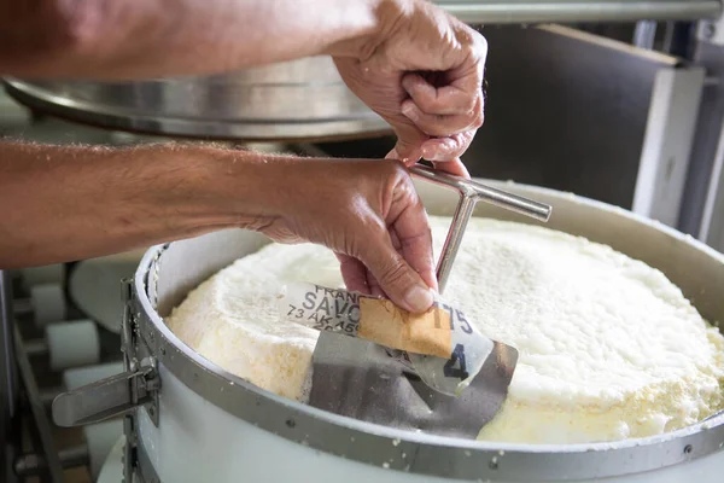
Input: What's the length of the vector from point (339,175) to the stainless steel rod at (486,193)?
Output: 15.4 cm.
Input: what depth is the stainless steel rod at (486,193) at
Output: 110.4 cm.
Input: Checking: how far is point (401,360) from my camera right now?
Output: 107.3 cm.
Input: how about point (339,175), is it farther than 220 cm from the camera
Output: No.
Input: Report the depth value at point (93,190).
Output: 103.4 cm.
